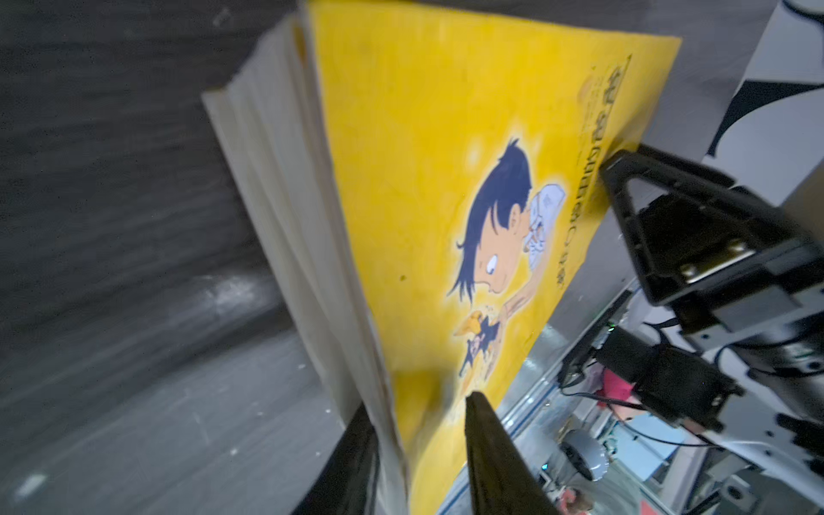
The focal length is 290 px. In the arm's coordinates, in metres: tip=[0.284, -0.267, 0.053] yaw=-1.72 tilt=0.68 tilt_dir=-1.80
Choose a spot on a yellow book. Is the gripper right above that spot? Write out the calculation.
Yellow book: at (419, 131)
Spot straight below the gripper: (359, 337)
Gap right in the image ≈ 0.003 m
Gap up in the image ≈ 0.080 m
Image right, in the arm's axes = (cos(yaw), sin(yaw)) = (cos(-1.72), sin(-1.72)) = (-0.149, -0.989)
Image up, in the arm's axes = (-sin(yaw), cos(yaw)) = (0.989, -0.149)
Move = gap right · image right + gap up · image up = 0.003 · (-0.149, -0.989) + 0.080 · (0.989, -0.149) = (0.079, -0.015) m
Goal = tip + move = (0.284, -0.267) + (0.079, -0.015) = (0.363, -0.282) m
Distance to move = √(0.079² + (-0.015)²) = 0.080 m
Lined up (within 0.02 m)? 0.080 ≥ 0.02, so no
